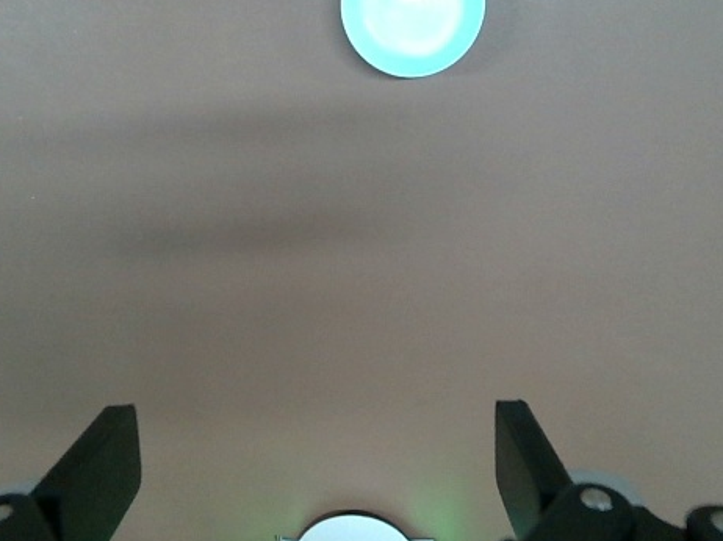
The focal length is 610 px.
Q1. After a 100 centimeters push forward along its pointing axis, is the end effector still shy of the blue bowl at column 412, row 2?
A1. nope

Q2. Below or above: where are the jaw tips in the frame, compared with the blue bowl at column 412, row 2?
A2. below

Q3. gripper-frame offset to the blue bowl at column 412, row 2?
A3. right 63 millimeters, up 184 millimeters, forward 399 millimeters

